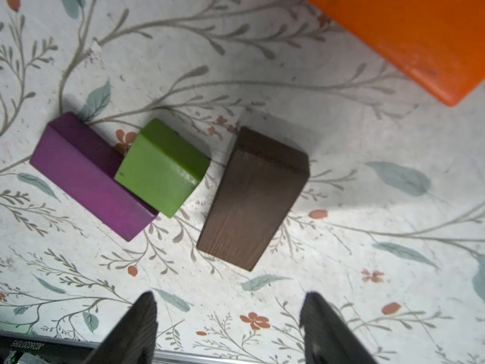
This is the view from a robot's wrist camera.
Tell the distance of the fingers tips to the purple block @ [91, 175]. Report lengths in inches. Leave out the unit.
3
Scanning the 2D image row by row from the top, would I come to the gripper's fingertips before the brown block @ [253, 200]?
No.
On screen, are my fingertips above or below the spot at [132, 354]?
Above.
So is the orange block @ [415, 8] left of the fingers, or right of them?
right
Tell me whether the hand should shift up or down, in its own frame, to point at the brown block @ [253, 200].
up
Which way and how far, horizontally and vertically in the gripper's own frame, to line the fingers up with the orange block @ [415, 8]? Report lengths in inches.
2 to the right; 4 up
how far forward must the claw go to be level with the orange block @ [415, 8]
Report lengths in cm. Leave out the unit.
1
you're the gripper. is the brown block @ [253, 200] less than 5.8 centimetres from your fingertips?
Yes.
